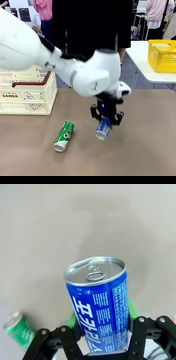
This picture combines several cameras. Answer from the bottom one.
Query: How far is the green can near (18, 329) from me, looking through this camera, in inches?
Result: 8.1 in from the camera.
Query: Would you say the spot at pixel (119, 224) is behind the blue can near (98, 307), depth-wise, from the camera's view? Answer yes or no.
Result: Yes
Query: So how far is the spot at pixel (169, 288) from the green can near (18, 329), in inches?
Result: approx 11.8 in
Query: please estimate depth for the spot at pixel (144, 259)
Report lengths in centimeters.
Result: 20.5 cm or so.
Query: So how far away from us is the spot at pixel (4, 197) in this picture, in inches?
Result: 6.2 in or so.
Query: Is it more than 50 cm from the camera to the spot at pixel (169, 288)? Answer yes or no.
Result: No
